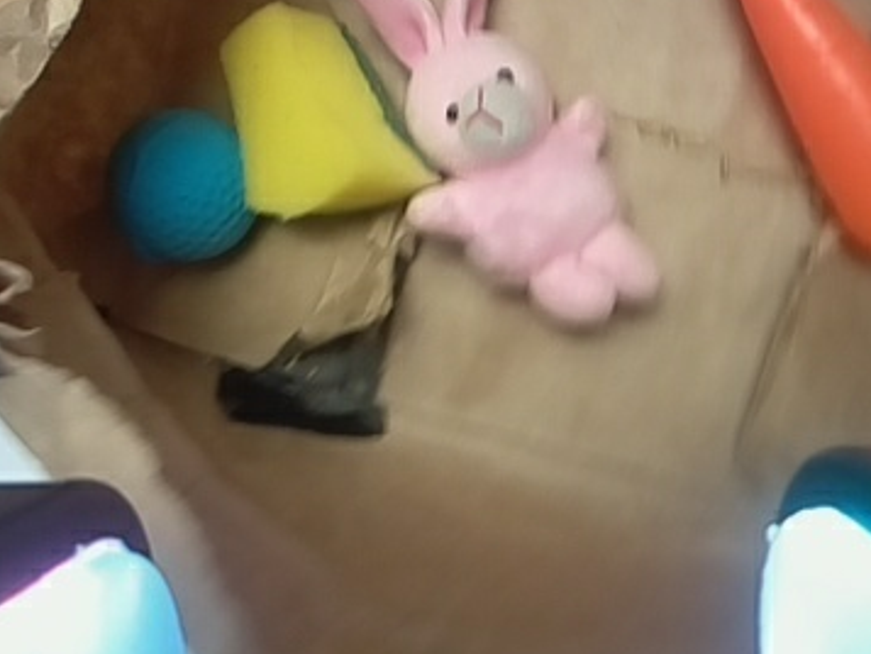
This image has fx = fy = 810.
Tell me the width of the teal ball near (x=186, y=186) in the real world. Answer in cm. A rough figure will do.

About 3 cm.

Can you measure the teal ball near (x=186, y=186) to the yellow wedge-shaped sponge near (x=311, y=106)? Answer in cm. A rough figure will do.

About 4 cm.

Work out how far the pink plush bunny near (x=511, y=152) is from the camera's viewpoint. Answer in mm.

About 195 mm.

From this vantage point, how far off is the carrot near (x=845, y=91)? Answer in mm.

About 192 mm.

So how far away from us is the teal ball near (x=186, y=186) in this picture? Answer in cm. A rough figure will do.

About 21 cm.

